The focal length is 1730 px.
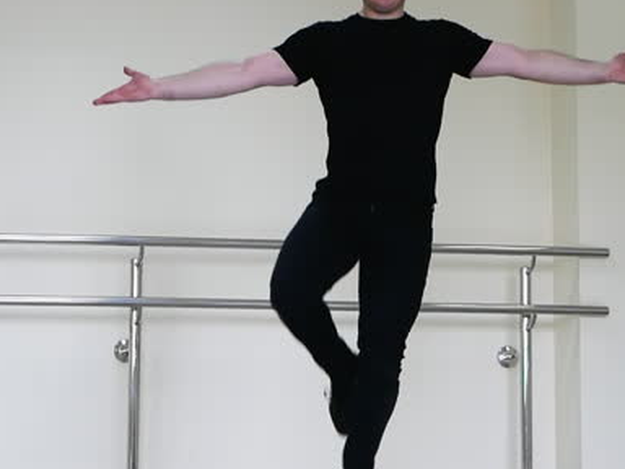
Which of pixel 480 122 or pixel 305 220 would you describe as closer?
pixel 305 220

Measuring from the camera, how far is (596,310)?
6.39m

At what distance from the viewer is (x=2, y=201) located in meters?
6.33

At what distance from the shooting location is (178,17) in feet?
21.4

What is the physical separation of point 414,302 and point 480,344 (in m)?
2.58

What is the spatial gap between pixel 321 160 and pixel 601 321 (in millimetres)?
1229

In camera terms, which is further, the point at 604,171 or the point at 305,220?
the point at 604,171

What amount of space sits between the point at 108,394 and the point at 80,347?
0.65 ft

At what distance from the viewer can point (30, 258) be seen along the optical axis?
6318 millimetres

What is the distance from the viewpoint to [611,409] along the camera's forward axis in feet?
21.4

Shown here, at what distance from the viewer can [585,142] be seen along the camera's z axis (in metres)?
6.57

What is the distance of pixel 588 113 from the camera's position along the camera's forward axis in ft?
21.6

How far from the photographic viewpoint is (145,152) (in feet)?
21.1

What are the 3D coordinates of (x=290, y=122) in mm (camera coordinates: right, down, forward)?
(-84, -424, 6563)

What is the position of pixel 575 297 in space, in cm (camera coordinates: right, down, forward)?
(100, 24, 658)

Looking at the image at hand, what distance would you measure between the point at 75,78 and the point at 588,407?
2282 millimetres

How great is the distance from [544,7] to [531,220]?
858mm

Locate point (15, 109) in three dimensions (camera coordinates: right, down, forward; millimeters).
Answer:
(-1091, -458, 6360)

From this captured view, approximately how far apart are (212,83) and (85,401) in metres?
2.45

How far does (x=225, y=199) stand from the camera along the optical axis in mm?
6476
